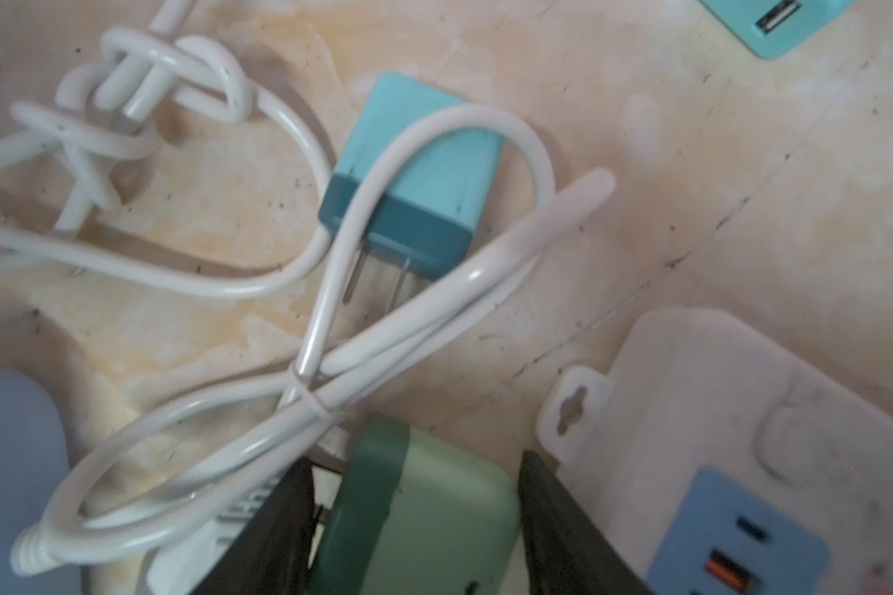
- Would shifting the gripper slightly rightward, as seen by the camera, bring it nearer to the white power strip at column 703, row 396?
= yes
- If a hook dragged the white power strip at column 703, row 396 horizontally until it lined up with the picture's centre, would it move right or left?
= left
